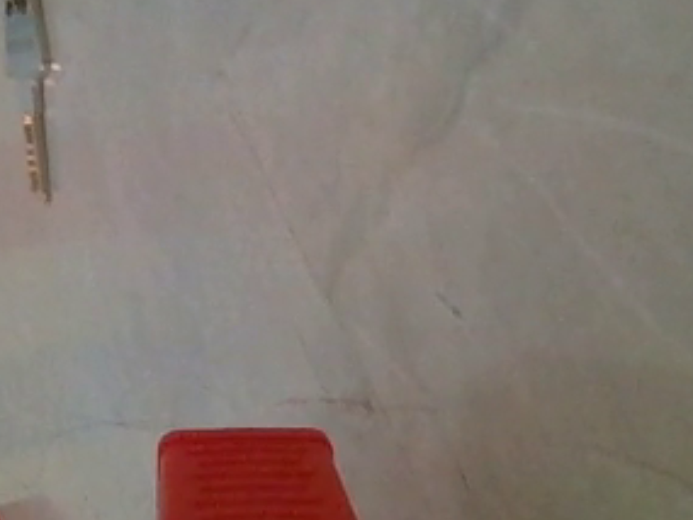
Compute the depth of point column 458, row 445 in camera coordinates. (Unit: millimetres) 114 mm
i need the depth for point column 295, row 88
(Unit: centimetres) 13.3 cm
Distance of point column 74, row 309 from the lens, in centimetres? 22.6 cm
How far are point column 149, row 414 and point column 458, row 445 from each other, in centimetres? 9.7 cm
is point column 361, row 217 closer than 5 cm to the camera No
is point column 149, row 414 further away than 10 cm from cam Yes
